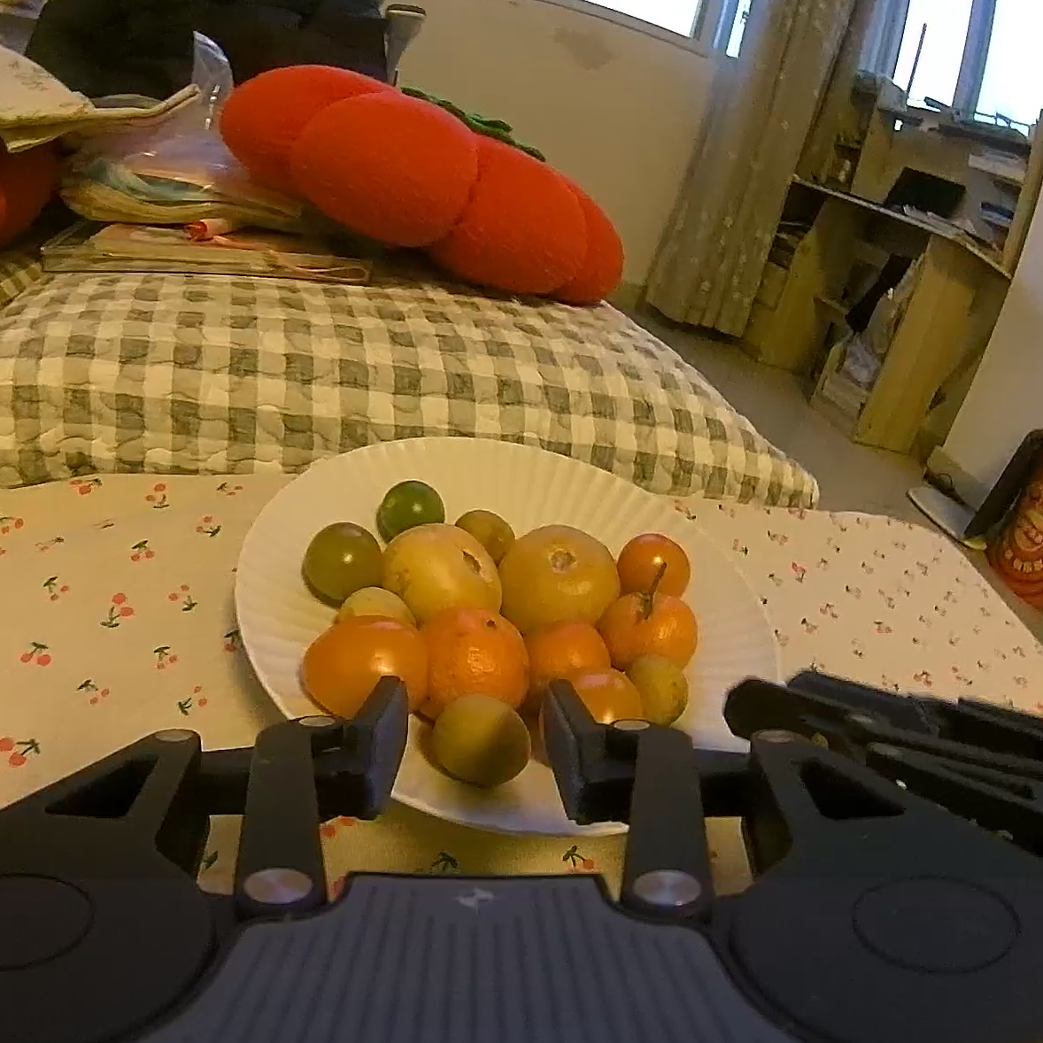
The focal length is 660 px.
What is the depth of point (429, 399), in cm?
35.6
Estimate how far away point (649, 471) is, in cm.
40.5
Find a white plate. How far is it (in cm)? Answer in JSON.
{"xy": [733, 646], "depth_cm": 24.9}
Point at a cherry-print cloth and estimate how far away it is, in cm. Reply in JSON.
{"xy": [6, 629], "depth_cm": 21.9}
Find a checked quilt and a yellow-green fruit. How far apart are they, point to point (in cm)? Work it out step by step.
Checked quilt: at (316, 372), depth: about 33.7 cm
Yellow-green fruit: at (480, 739), depth: about 18.1 cm
Difference in the image plane: about 16.9 cm
Depth difference = 33.7 - 18.1 = 15.6 cm
Straight-line distance = sqrt(difference in the image plane^2 + depth difference^2) = sqrt(16.9^2 + 15.6^2) = 23.0 cm
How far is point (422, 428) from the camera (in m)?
0.35
